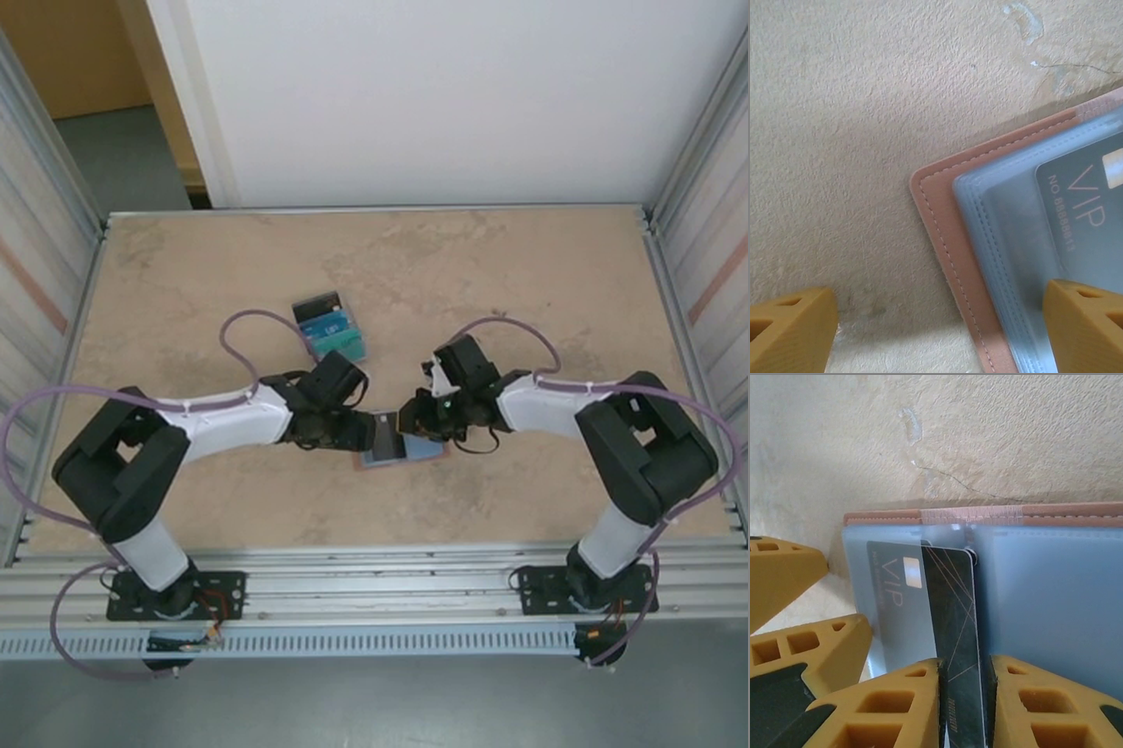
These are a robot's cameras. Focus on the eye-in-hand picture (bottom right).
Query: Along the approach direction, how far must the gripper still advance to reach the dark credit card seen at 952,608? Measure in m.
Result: The gripper's remaining advance to be level with the dark credit card seen at 952,608 is 0.013 m.
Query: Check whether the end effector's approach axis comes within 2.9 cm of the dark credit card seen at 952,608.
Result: Yes
